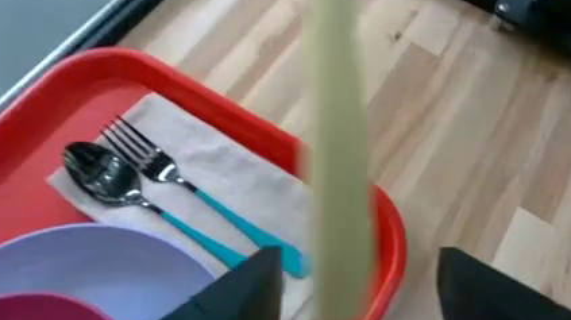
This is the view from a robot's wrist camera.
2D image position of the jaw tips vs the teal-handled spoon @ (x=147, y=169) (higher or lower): lower
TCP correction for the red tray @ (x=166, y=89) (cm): left: 16, then up: 1
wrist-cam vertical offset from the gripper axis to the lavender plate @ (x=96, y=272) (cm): down: 11
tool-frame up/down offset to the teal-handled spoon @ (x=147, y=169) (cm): down: 5
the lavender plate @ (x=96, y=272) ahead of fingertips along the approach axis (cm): 19
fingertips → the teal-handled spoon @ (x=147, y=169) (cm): 31
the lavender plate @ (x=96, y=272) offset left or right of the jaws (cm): left: 18
